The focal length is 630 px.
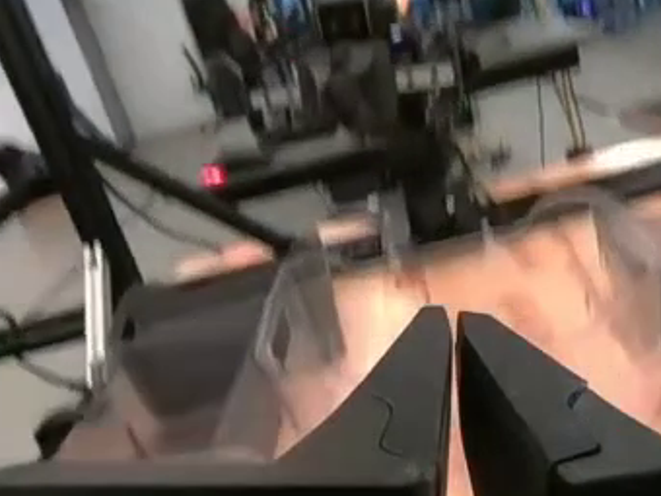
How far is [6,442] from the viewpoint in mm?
2325

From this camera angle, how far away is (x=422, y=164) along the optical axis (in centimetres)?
69.1

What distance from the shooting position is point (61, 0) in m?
4.534

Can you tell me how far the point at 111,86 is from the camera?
4759mm

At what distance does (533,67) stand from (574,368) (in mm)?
685

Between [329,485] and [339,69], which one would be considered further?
[339,69]

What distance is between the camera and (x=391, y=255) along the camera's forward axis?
0.701 metres

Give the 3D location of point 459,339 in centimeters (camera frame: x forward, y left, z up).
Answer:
(9.3, -1.9, -1.4)

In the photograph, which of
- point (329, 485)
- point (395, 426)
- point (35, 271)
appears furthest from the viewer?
point (35, 271)

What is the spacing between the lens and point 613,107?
3.953 meters

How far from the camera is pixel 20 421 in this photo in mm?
2424

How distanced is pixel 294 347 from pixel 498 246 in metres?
0.308

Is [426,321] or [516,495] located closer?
[516,495]

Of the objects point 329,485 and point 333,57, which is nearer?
point 329,485

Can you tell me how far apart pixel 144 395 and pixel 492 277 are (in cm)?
33.5

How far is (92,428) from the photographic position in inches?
20.93

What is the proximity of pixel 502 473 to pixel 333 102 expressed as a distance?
45.4cm

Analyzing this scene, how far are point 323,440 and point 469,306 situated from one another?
0.534 meters

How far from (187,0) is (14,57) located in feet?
13.589

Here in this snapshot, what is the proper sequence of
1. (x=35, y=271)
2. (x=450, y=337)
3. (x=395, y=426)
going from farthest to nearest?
1. (x=35, y=271)
2. (x=450, y=337)
3. (x=395, y=426)

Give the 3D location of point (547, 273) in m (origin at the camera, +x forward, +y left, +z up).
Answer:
(0.594, -0.210, -0.024)

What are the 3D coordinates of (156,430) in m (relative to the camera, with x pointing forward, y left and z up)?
(0.543, 0.141, -0.150)

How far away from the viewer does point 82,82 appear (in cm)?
474.6
